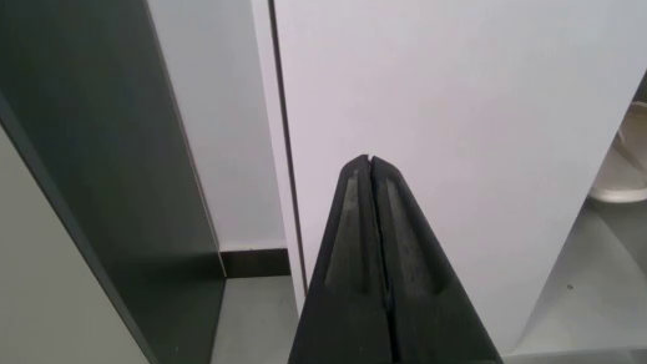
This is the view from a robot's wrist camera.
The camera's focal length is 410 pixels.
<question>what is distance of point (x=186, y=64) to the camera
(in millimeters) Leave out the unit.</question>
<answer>509</answer>
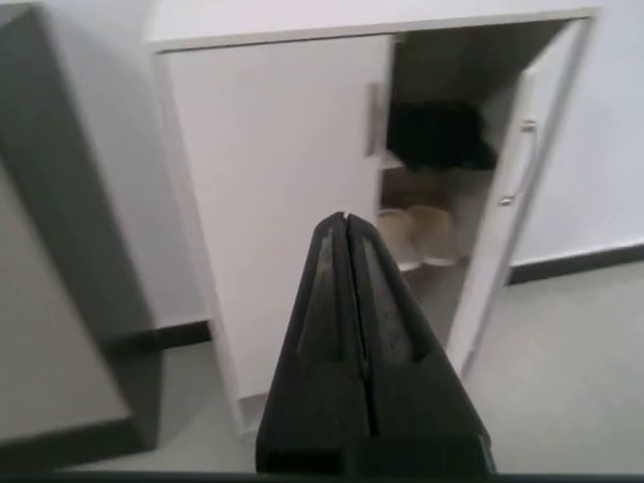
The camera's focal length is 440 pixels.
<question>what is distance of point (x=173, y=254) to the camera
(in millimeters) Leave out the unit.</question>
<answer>876</answer>
